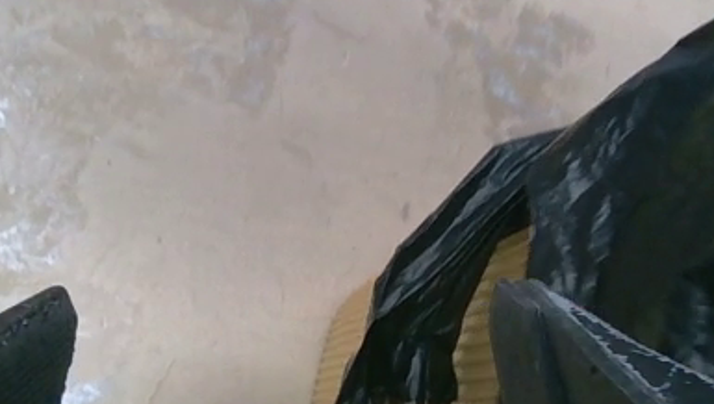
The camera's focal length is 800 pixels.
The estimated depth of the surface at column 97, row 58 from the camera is 394 mm.
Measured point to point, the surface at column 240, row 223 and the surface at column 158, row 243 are 42 mm apart.
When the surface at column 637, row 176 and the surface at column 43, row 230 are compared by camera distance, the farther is the surface at column 43, row 230.
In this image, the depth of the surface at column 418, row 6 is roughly 481 mm.
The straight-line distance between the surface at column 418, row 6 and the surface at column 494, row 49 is 56 mm.
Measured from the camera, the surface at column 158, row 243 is 384 mm away.
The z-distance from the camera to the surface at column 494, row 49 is 496 mm.
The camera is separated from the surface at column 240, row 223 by 402 mm.
